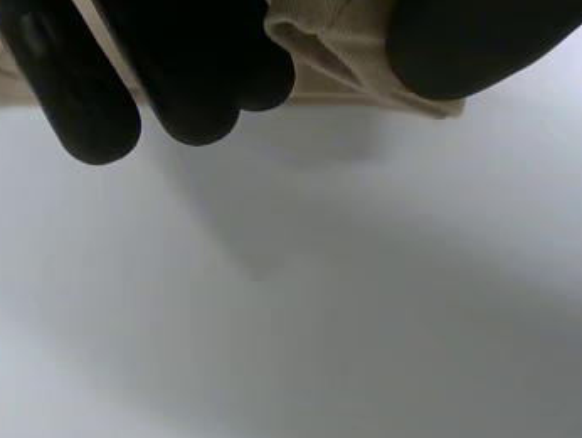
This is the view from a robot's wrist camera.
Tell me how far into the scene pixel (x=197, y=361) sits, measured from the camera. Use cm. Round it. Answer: Approx. 20 cm.
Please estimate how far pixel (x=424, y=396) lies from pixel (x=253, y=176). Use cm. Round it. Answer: Approx. 8 cm.
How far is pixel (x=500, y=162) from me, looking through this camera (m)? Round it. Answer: Approx. 0.20 m.
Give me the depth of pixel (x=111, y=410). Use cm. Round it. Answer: Approx. 21 cm.
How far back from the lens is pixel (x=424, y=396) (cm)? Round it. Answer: Approx. 19 cm.
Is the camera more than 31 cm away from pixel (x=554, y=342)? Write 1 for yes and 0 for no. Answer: 0
